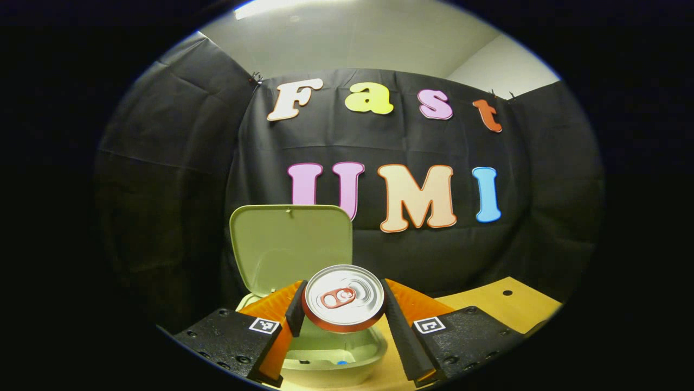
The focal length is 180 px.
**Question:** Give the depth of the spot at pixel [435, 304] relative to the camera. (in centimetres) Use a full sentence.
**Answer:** The distance from the camera to the spot at pixel [435, 304] is 7.7 cm.

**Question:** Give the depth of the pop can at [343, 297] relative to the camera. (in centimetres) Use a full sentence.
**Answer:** The distance from the camera to the pop can at [343, 297] is 9.9 cm.

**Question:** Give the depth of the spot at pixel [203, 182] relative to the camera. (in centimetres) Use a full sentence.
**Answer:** The distance from the camera to the spot at pixel [203, 182] is 54.5 cm.

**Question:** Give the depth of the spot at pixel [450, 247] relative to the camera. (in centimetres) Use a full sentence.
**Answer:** The distance from the camera to the spot at pixel [450, 247] is 61.9 cm.

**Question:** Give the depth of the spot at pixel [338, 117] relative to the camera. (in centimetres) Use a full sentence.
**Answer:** The distance from the camera to the spot at pixel [338, 117] is 71.5 cm.

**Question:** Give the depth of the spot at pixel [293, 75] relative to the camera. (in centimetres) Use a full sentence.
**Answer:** The distance from the camera to the spot at pixel [293, 75] is 73.4 cm.

